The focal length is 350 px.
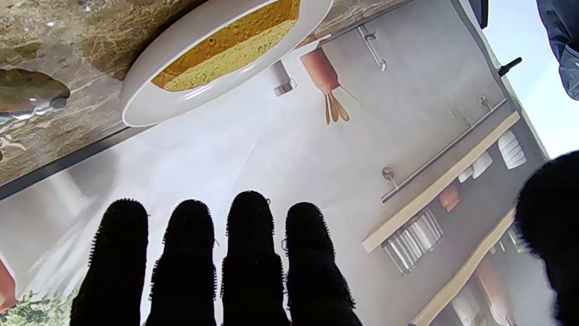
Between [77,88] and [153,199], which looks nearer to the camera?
[77,88]

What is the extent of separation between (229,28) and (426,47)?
88.4 cm

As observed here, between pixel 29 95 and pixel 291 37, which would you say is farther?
pixel 291 37

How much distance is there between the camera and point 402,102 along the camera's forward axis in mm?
971

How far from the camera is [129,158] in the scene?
618mm

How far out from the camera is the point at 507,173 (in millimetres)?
1111

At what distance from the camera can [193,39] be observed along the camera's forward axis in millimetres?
264

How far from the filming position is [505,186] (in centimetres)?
109.1

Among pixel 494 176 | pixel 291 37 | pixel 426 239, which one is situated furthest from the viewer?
pixel 494 176

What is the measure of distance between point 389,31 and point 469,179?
1.518 feet

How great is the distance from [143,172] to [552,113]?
165.3 cm

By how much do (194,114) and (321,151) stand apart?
0.972ft

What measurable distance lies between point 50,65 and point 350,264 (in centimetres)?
68.7

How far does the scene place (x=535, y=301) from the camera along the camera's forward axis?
1046 mm

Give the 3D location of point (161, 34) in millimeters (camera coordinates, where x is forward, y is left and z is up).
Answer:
(283, 105, 104)

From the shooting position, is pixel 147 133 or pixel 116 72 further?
pixel 147 133

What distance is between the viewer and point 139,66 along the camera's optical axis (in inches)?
11.33

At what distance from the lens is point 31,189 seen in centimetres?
53.0

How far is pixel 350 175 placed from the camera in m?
0.840

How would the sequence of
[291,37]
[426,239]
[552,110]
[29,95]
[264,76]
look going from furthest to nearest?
[552,110] > [426,239] > [264,76] > [291,37] > [29,95]

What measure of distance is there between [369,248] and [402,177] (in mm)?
212

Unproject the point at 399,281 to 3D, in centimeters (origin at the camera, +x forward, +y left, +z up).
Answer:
(83.4, -25.5, -27.7)

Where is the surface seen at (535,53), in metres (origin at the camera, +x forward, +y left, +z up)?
(1.583, -1.020, 0.452)
